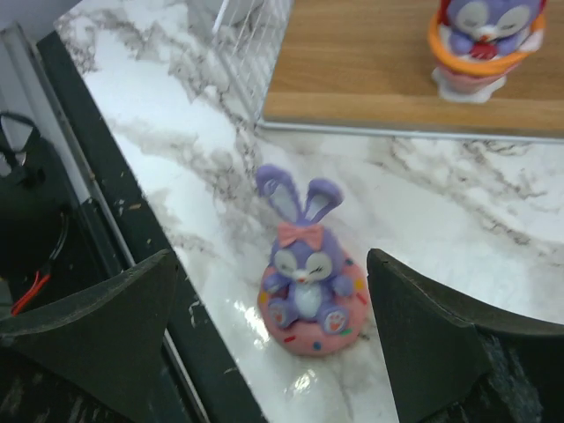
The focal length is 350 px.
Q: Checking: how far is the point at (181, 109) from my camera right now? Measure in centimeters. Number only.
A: 28.5
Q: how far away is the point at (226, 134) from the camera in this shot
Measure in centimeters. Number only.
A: 26.4
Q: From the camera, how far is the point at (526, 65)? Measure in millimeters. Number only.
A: 207
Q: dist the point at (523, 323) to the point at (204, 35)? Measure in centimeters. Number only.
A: 32.3
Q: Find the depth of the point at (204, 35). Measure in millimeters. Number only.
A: 308
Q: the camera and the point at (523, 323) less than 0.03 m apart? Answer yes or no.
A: no
